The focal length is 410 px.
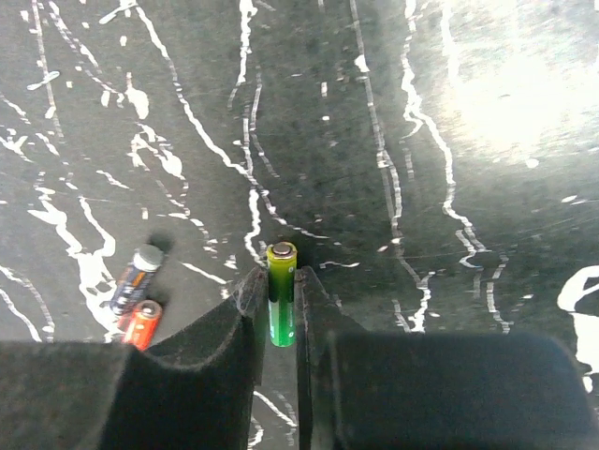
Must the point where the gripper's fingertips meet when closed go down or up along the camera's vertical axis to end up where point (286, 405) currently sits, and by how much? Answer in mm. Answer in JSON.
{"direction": "down", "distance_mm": 66}

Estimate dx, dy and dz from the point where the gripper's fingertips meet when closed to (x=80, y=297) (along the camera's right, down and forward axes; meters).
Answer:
(-0.087, 0.012, 0.024)

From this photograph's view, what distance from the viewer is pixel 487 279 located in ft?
0.468

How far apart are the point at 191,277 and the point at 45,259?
0.203 ft

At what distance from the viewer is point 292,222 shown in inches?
5.57

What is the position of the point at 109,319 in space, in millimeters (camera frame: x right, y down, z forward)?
(-84, 41, 177)

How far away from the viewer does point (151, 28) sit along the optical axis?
0.116m

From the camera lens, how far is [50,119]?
134mm

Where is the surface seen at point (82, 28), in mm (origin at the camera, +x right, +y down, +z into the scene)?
(-63, -57, 118)

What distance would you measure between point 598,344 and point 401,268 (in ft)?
0.268

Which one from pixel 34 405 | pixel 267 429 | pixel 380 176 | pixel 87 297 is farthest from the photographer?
pixel 267 429

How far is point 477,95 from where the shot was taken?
114mm

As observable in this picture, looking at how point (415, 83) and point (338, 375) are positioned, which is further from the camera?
point (415, 83)

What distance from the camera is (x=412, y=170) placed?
0.127m

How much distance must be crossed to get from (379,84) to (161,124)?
6.9cm

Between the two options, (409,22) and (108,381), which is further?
(409,22)

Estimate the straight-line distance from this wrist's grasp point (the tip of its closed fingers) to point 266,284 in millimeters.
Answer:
18

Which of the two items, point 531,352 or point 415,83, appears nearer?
point 531,352

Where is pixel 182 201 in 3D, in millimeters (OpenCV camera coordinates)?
(-41, -8, 143)

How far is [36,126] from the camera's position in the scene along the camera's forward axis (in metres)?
0.136

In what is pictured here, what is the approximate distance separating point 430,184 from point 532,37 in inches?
1.85

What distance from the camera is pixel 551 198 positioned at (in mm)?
125

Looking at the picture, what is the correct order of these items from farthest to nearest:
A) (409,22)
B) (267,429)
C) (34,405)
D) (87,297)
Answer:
(267,429)
(87,297)
(409,22)
(34,405)

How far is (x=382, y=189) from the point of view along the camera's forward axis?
13.1cm

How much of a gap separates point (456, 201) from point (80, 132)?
0.126 metres

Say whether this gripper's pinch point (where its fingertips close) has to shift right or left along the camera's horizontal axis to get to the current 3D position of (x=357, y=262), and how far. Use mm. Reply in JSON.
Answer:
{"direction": "right", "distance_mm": 28}
